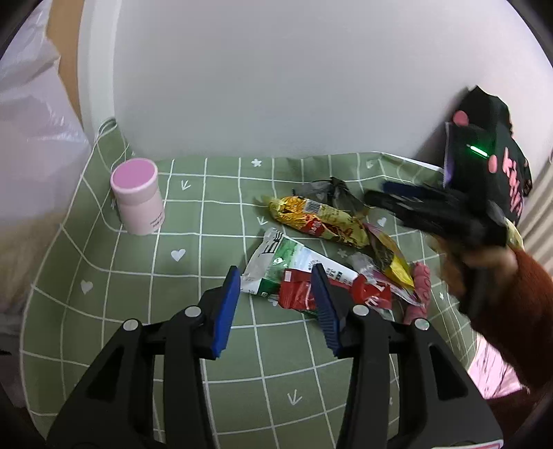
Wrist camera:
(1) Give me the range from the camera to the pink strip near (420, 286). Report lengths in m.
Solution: about 0.231 m
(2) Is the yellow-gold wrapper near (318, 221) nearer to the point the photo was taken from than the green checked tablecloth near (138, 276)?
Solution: no
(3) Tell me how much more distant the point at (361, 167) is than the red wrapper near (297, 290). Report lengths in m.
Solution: about 0.151 m
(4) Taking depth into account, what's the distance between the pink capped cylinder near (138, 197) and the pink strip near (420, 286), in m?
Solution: about 0.349 m
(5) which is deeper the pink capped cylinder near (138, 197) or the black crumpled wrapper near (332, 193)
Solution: the black crumpled wrapper
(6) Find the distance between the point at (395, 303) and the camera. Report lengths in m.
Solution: about 0.224 m
